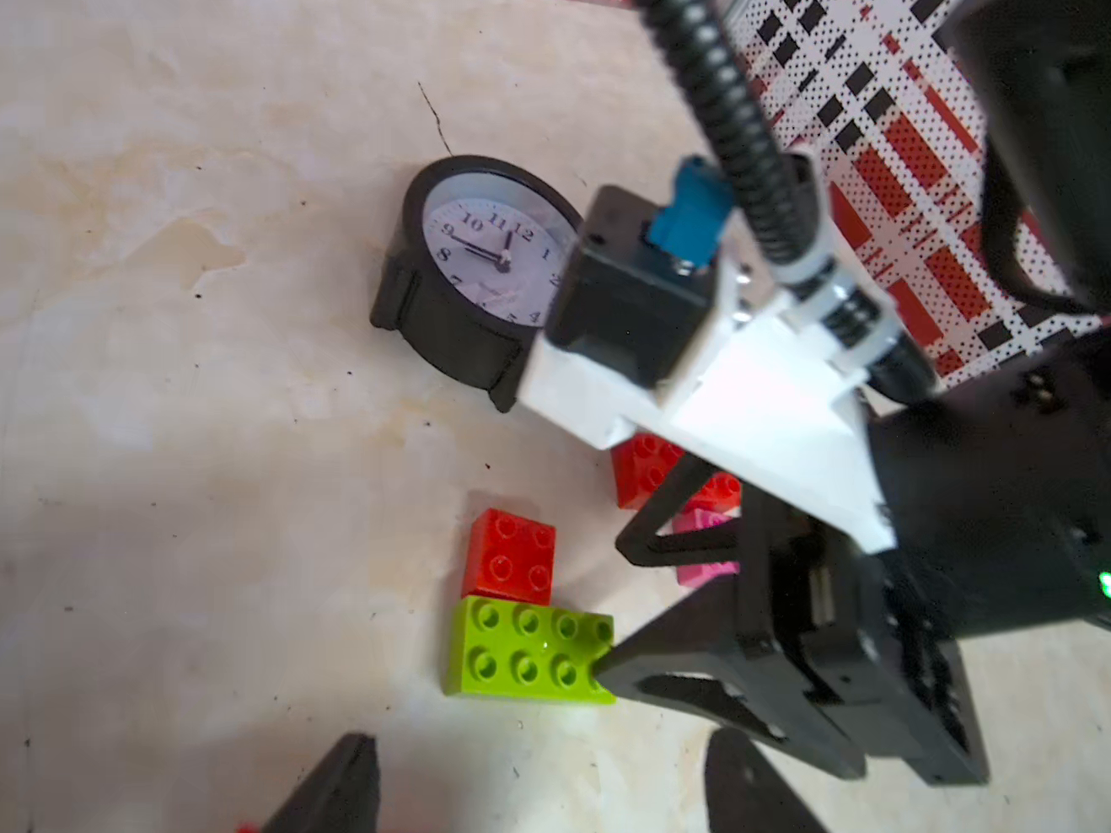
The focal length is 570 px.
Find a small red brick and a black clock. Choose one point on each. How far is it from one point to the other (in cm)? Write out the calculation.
Small red brick: pixel (511, 551), depth ≈ 22.7 cm
Black clock: pixel (482, 271), depth ≈ 27.2 cm
Gap across the image ≈ 11.8 cm
Depth gap = 27.2 - 22.7 = 4.5 cm
Distance = sqrt(gap across the image^2 + depth gap^2) = sqrt(11.8^2 + 4.5^2) = 12.6 cm
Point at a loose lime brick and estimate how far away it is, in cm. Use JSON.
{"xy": [528, 650], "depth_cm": 21.4}
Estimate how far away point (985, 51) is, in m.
0.096
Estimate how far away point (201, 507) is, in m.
0.203
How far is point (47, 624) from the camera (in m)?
0.172
